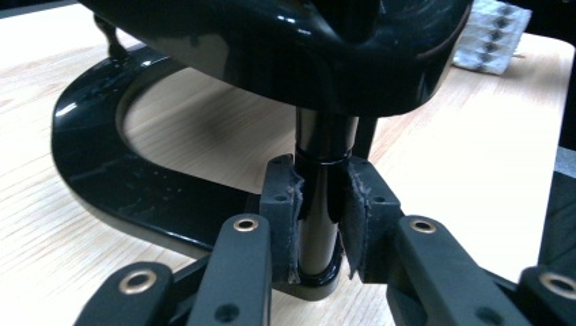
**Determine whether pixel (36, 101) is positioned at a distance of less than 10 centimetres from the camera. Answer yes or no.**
No.

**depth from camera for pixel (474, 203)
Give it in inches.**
Depth: 6.6 inches.

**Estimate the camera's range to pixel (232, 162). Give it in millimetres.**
It's 188 millimetres away.

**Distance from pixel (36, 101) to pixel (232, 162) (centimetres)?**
Around 18.4 centimetres.

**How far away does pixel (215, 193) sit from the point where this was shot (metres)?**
I'd estimate 0.149 metres.

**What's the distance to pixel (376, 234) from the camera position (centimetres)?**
It's about 7.5 centimetres away.

